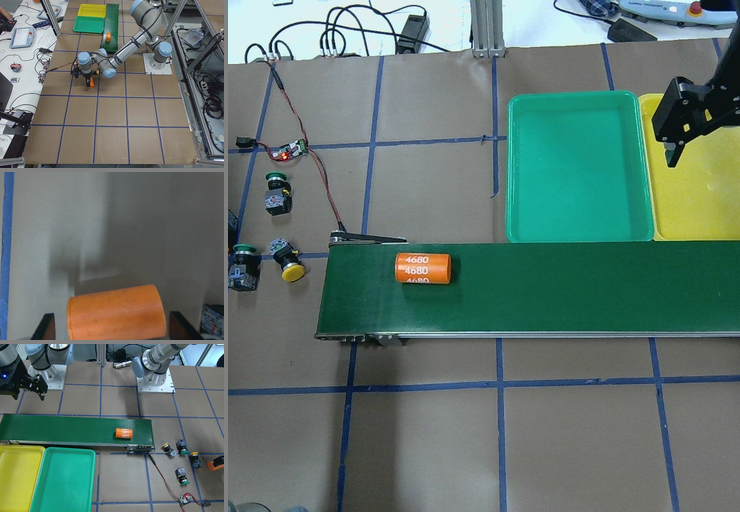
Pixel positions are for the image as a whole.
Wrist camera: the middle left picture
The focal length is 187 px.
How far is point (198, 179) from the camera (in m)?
0.177
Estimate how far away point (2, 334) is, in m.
0.204
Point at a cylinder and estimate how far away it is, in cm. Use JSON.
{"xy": [116, 314], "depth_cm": 15.8}
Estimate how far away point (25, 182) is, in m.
0.183
